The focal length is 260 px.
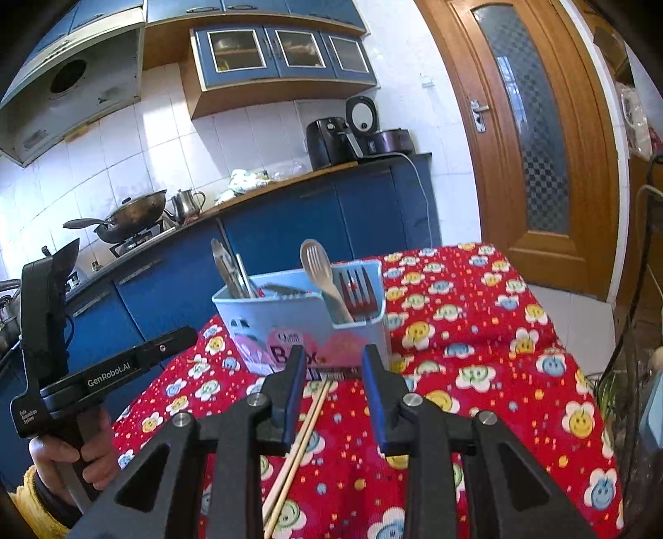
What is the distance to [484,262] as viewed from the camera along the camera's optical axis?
1.306 feet

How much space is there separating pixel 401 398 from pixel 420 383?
0.541ft

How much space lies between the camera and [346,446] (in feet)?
0.617

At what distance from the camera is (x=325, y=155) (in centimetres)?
114.1

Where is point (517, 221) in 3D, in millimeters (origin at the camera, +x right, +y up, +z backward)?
(998, 360, -1067)

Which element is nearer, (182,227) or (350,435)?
(350,435)

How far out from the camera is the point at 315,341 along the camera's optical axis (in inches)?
9.78

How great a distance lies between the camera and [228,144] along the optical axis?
1.092m

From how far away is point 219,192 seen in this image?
1128 millimetres

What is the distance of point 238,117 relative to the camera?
1.073 m

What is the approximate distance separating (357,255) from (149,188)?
3.408ft

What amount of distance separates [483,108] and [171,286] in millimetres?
1554

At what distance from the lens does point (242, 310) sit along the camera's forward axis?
0.260m

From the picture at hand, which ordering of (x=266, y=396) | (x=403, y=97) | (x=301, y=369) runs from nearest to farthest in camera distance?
(x=266, y=396) < (x=301, y=369) < (x=403, y=97)

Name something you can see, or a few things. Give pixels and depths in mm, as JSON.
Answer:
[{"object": "cloth", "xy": [476, 352], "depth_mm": 250}]

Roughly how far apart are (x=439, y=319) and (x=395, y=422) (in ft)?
0.840

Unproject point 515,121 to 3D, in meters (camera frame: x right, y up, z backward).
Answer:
(0.901, 0.818, -0.796)

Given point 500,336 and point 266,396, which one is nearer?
point 266,396
